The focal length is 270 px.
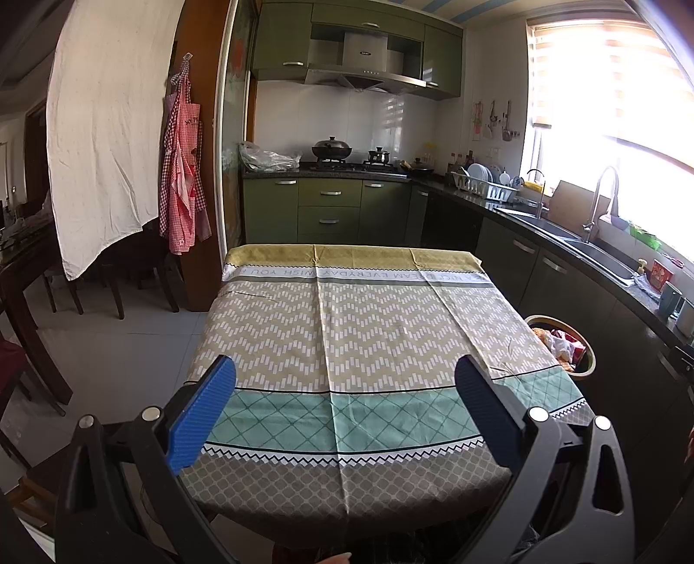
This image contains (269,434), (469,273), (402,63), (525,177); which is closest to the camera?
(269,434)

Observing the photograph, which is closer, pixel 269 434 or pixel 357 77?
pixel 269 434

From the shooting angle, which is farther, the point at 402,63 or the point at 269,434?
the point at 402,63

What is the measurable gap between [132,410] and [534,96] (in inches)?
117.18

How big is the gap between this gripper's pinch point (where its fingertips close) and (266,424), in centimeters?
19.5

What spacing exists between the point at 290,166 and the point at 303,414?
1956 millimetres

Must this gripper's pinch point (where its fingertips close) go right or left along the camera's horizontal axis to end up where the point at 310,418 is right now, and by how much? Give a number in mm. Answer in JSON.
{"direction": "left", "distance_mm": 38}

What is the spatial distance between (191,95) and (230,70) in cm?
29.3

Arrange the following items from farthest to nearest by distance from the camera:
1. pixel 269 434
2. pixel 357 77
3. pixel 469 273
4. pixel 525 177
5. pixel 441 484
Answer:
pixel 357 77
pixel 525 177
pixel 469 273
pixel 269 434
pixel 441 484

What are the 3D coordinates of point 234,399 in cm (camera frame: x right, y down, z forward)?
(-13.2, 13.9, 28.1)

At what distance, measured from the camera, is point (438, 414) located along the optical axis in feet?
0.92

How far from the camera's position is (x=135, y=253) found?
1296 millimetres

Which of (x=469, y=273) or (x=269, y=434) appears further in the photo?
(x=469, y=273)

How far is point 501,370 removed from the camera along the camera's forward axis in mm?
343

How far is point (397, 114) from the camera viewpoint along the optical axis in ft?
6.92

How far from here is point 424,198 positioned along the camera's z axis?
1.75 metres

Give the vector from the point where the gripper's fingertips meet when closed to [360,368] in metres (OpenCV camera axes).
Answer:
(0.021, 0.078, 0.218)

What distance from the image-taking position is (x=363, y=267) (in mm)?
619

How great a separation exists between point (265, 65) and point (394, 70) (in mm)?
1200

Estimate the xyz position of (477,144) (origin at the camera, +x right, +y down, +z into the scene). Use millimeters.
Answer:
(1085, -1148, 1767)

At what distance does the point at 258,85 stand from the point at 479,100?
1.89 meters

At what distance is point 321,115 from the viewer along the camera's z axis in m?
2.01

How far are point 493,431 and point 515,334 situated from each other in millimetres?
451

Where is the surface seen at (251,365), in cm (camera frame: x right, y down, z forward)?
(-12.6, 10.9, 33.3)

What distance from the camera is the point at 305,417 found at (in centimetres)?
27.4

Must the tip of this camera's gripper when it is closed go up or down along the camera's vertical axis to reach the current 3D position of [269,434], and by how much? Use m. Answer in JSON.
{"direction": "down", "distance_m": 0.127}

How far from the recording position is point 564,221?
3.508 ft
